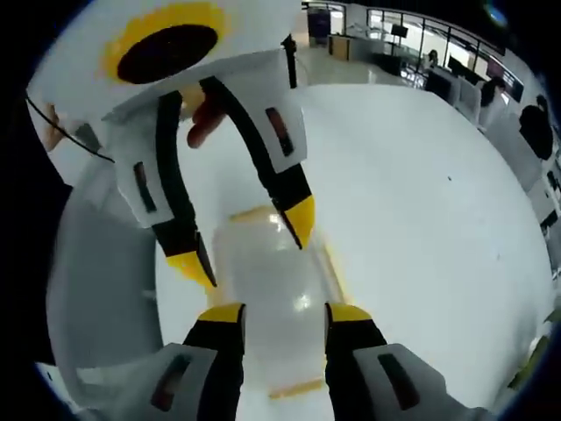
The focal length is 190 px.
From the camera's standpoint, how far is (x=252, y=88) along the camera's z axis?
6.8 centimetres

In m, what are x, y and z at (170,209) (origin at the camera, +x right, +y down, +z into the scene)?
(-0.059, -0.003, 0.084)

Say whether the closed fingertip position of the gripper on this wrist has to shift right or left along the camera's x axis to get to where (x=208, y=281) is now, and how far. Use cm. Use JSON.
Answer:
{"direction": "left", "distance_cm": 6.4}

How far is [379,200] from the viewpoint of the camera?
265 millimetres

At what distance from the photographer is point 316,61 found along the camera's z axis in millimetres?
2937

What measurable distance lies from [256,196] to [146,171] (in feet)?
0.728

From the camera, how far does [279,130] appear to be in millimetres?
86

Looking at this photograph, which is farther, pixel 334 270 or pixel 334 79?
pixel 334 79

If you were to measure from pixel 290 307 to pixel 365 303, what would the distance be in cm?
9.1

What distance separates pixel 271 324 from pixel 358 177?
0.259 metres

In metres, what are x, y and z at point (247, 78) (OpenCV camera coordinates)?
(-0.016, -0.060, 0.064)

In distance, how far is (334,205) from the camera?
10.55 inches

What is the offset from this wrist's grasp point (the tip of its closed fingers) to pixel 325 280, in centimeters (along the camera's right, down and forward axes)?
(4.0, 2.4, 8.7)

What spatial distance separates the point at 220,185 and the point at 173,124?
0.246 metres

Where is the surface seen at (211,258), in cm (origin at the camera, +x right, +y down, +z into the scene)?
(-10.1, 6.0, 24.3)

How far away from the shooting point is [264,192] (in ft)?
0.958

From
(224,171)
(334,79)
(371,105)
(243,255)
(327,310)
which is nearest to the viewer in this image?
(327,310)

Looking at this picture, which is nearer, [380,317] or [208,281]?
[208,281]

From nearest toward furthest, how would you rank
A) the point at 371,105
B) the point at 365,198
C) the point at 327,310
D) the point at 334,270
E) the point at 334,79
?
the point at 327,310
the point at 334,270
the point at 365,198
the point at 371,105
the point at 334,79

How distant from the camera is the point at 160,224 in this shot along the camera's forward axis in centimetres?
8.5

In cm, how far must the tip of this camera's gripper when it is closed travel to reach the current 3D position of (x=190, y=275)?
7.7

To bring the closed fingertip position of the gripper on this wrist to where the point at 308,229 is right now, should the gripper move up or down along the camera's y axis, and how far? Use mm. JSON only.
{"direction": "up", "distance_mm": 46}

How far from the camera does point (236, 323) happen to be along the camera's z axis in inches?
3.04

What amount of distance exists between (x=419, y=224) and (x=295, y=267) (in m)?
0.204

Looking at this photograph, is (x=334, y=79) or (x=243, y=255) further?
(x=334, y=79)

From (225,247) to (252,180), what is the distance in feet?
0.409

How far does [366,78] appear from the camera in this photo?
237.9cm
